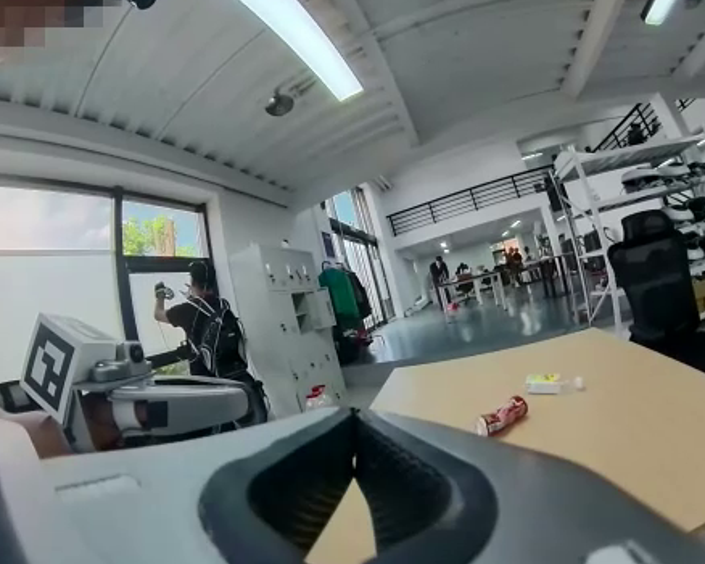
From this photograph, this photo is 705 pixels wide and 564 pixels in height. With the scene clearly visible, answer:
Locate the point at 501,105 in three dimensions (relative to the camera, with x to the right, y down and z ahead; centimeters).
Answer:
(158.8, -191.5, 204.6)

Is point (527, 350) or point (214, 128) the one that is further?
point (214, 128)

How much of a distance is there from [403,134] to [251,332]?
259.4 centimetres

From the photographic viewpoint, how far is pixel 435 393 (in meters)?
0.795

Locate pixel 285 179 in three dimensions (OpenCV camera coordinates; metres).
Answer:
(-0.840, -1.291, 2.887)

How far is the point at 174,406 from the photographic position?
14.5 cm

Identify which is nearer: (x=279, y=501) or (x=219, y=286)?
(x=279, y=501)

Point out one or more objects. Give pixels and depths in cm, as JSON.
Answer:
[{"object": "can", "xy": [502, 414], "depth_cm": 46.6}]

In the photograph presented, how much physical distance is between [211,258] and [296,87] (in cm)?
175.7

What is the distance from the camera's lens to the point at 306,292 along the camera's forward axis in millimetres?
2469

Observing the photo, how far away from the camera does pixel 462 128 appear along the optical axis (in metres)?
2.253

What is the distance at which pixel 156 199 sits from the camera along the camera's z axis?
192.6cm

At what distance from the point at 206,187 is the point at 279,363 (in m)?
1.859

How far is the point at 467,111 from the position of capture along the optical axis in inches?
84.92

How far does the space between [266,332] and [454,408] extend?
5.657 ft

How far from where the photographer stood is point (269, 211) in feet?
9.635

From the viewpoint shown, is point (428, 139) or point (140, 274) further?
point (428, 139)

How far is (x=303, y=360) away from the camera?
7.059 feet
